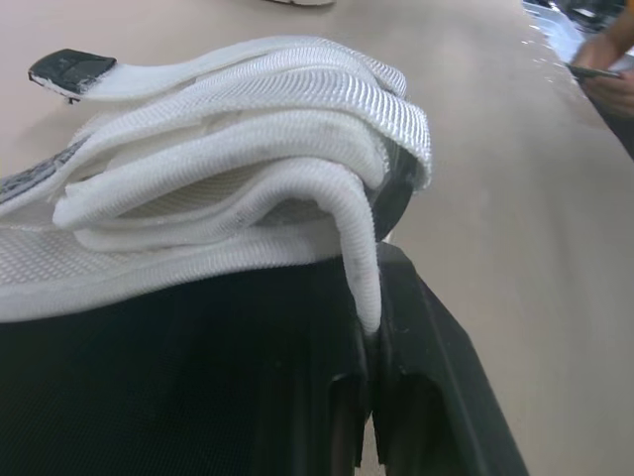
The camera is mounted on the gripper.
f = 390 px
Question: What's the range from the camera to the point at (x=618, y=323) (mm)? No need to be exact.
Answer: 137 mm.

Question: Determine whether the point at (x=288, y=129) is positioned at a distance of less than 30 mm from the camera.
Answer: Nope.

Question: which one closer to camera, the point at (x=559, y=412) or the point at (x=42, y=242)?
Answer: The point at (x=42, y=242).

